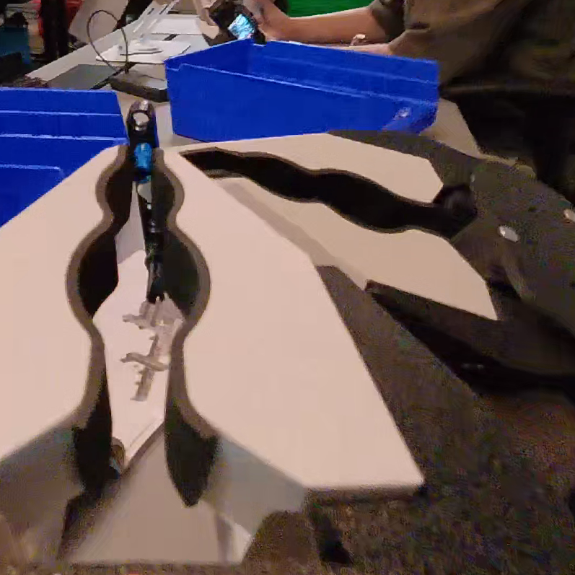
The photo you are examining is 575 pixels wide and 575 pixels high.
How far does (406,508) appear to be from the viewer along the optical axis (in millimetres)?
71

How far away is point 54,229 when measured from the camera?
0.097 meters

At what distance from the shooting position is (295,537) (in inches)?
2.54

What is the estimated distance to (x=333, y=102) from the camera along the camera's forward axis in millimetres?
634
